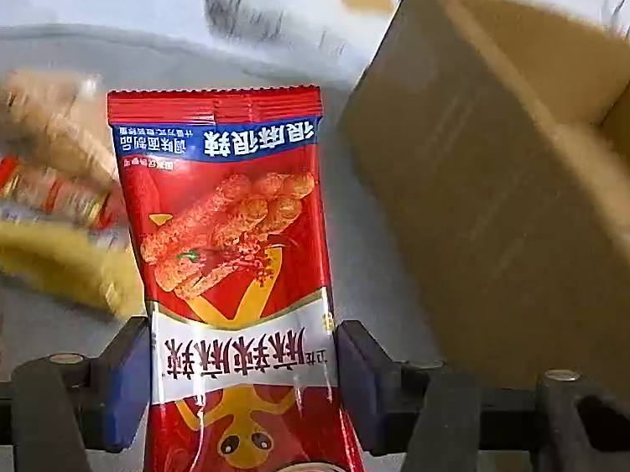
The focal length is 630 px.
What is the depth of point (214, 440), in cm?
13.6
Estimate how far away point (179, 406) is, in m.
0.14
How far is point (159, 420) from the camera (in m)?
0.14
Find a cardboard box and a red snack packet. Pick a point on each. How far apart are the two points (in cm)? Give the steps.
Cardboard box: pixel (576, 210), depth ≈ 24.0 cm
Red snack packet: pixel (217, 173), depth ≈ 16.3 cm
Offset across the image ≈ 14.8 cm
Depth offset = 24.0 - 16.3 = 7.7 cm
Distance = sqrt(offset across the image^2 + depth offset^2) = sqrt(14.8^2 + 7.7^2) = 16.7 cm
